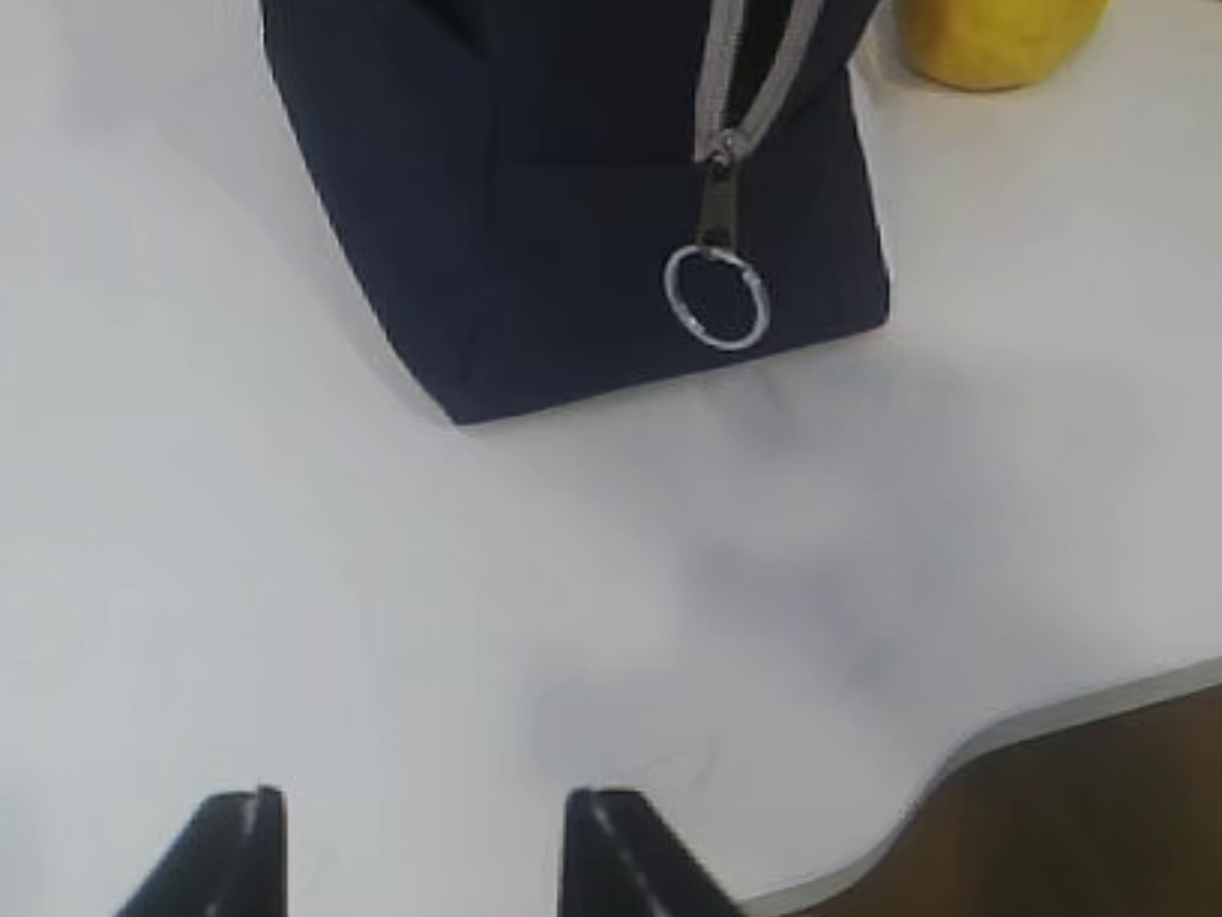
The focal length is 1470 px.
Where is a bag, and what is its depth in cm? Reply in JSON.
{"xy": [558, 58], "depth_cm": 34.3}
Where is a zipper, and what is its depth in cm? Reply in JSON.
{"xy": [726, 139], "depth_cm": 36.1}
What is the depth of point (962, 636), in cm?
39.6
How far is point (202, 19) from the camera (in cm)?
58.6
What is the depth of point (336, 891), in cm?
35.7
